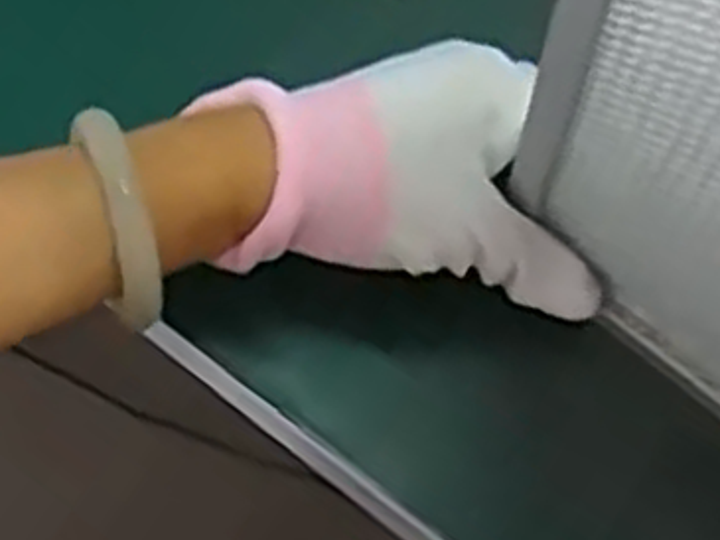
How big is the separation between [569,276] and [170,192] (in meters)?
0.126

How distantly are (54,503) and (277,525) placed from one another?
0.161m

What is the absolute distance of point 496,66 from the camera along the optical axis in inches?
16.11

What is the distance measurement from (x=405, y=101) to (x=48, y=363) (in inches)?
20.39

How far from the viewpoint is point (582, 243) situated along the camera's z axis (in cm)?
42.6

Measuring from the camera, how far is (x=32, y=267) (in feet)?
1.174

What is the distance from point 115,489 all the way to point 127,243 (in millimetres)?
575

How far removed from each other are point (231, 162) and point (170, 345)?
5.9 cm

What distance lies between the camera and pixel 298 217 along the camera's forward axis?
0.395m

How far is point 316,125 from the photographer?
0.394 metres

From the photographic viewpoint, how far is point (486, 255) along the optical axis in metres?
0.419

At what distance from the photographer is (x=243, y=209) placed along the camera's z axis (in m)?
0.393

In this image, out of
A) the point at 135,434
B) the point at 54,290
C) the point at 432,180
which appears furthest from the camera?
the point at 135,434

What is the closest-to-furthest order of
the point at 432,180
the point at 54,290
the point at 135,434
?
the point at 54,290
the point at 432,180
the point at 135,434

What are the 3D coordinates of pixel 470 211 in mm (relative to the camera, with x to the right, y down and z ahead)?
(32, -17, 412)

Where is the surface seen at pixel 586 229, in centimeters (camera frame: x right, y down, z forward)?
(6.7, -1.3, 42.4)

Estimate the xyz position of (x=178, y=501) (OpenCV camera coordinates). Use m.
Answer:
(-0.124, 0.158, 0.940)

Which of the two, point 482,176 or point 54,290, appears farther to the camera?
point 482,176

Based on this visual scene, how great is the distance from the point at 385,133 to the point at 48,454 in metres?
0.552

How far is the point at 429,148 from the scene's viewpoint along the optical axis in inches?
15.91

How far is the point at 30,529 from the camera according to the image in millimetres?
892
